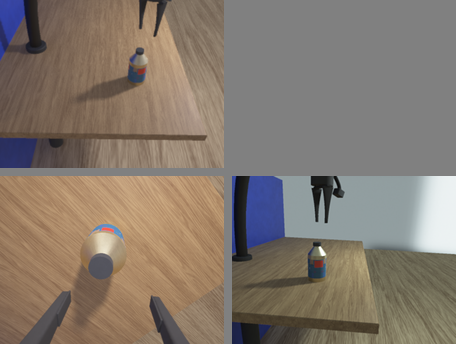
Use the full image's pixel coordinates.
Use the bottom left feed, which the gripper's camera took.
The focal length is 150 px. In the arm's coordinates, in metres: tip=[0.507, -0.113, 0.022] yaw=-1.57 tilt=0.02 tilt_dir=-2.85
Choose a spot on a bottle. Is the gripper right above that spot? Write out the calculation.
Bottle: at (103, 249)
Where the gripper would land: (112, 256)
Error right in the picture ≈ -0.012 m
Error up in the picture ≈ 0.008 m
Picture right, in the arm's axes = (cos(yaw), sin(yaw)) = (cos(-1.57), sin(-1.57)) = (0.001, -1.000)
Picture up, in the arm's axes = (-sin(yaw), cos(yaw)) = (1.000, 0.001)
Move = error right × picture right + error up × picture up = -0.012 × (0.001, -1.000) + 0.008 × (1.000, 0.001) = (0.008, 0.012) m
New position = tip + move = (0.507, -0.113) + (0.008, 0.012) = (0.515, -0.101) m
Distance to move = √(0.008² + 0.012²) = 0.014 m
Lined up (within 0.02 m)? 0.014 < 0.02, so yes
